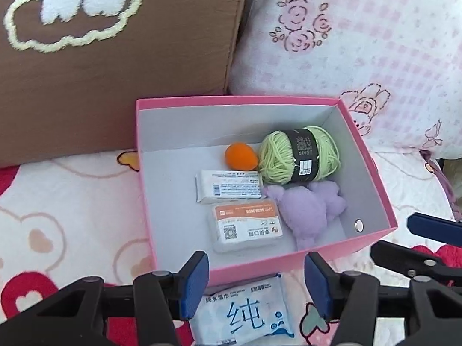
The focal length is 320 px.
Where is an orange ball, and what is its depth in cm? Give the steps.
Position in the image: (240, 156)
Edges: (225, 156), (257, 156)
Apparent span = 257 − 225 = 32 px
True span ≈ 4.6 cm
Depth = focal length × true span ÷ apparent span = 320 × 4.6 ÷ 32 = 46.0 cm
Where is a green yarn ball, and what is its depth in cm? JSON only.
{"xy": [275, 156], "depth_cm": 42.4}
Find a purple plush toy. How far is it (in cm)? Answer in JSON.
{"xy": [306, 209], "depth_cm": 43.6}
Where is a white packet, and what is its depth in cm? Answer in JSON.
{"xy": [244, 313], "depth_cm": 36.8}
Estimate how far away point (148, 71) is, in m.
0.346
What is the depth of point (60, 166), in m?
0.390
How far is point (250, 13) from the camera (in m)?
0.379
